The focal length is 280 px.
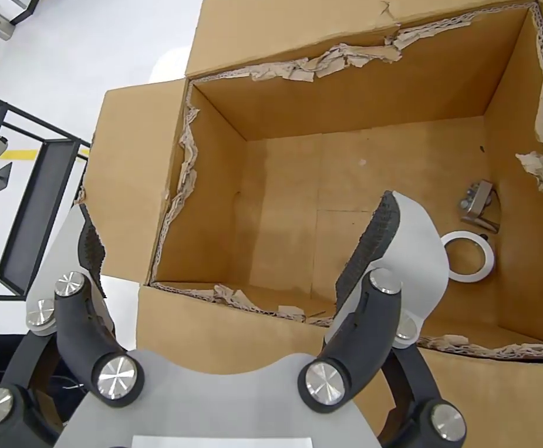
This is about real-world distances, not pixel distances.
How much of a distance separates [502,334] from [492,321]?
44mm

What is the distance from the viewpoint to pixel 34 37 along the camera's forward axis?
249.2cm

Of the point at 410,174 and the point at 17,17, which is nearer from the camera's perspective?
the point at 410,174

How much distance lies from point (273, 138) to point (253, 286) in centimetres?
21.6

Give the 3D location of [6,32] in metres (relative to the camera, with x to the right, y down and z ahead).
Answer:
(-3.413, -2.458, 2.799)

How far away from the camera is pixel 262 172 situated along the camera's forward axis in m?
0.42

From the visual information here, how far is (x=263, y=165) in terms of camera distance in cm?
42.0

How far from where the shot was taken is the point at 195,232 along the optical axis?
1.059ft

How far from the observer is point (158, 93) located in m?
0.30

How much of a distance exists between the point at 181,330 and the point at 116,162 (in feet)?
0.65

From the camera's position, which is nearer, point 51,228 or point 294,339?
point 294,339

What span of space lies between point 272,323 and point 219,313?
0.152 ft

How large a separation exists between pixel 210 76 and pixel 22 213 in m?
1.49

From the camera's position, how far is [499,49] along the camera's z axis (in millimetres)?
228

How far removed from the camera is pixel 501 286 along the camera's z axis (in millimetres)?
287

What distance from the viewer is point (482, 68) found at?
0.827 feet

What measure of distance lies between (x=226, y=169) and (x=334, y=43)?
20.4cm

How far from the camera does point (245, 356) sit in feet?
0.76

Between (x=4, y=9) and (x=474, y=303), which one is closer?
(x=474, y=303)

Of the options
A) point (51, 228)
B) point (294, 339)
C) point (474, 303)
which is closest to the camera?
point (294, 339)

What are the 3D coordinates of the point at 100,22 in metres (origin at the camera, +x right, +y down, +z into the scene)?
(-1.431, -1.678, 1.967)

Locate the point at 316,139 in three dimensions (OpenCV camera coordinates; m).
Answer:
(0.058, -0.117, 0.397)

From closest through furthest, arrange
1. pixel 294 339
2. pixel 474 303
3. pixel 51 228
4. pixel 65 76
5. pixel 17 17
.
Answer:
pixel 294 339 < pixel 474 303 < pixel 51 228 < pixel 65 76 < pixel 17 17
